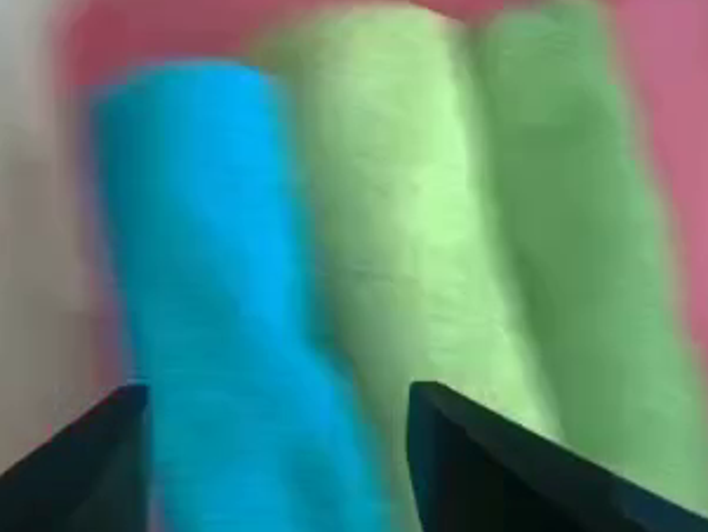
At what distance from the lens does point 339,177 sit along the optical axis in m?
0.190

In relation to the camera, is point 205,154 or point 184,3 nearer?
point 205,154

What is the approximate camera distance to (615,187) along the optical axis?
8.70 inches

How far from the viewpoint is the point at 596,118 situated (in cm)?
22.7

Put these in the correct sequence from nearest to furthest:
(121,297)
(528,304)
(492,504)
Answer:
(492,504)
(121,297)
(528,304)

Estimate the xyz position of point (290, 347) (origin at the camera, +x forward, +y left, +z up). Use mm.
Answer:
(174, 15, -18)

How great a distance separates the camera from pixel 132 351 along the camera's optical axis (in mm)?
167

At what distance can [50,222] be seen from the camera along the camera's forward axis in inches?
8.52

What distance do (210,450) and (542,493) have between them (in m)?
0.105

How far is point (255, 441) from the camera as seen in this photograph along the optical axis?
168mm

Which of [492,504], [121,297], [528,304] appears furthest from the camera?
[528,304]

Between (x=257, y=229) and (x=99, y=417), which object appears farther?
(x=257, y=229)

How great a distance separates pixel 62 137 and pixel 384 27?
0.100 m

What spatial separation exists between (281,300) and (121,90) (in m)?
0.060

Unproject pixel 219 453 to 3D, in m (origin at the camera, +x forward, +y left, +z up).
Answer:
(0.166, 0.030, -0.041)

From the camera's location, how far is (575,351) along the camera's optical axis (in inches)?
8.45

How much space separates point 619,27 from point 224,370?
0.191m

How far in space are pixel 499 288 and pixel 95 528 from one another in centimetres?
15.2

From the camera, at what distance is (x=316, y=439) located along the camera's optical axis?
0.172 metres

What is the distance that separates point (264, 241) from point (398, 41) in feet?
0.218

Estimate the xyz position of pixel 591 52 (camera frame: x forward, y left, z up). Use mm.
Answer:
(229, -64, 59)

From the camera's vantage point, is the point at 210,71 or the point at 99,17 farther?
the point at 99,17

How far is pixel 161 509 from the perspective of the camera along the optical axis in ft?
0.533
